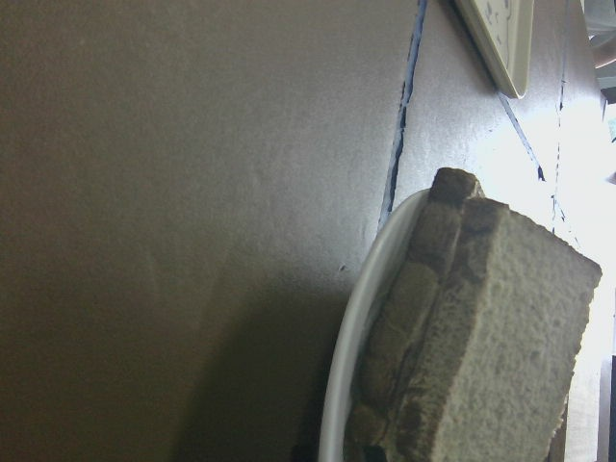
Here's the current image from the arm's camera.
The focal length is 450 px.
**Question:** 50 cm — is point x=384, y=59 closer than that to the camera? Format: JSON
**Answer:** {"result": true}

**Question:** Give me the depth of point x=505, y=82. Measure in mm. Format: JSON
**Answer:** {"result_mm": 355}

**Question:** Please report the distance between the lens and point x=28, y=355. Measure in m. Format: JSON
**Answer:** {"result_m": 0.101}

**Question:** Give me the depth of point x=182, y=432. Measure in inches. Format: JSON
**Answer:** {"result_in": 5.2}

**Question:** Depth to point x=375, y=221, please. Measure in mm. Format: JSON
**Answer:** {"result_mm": 220}

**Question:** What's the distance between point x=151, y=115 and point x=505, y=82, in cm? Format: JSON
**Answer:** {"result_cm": 31.7}

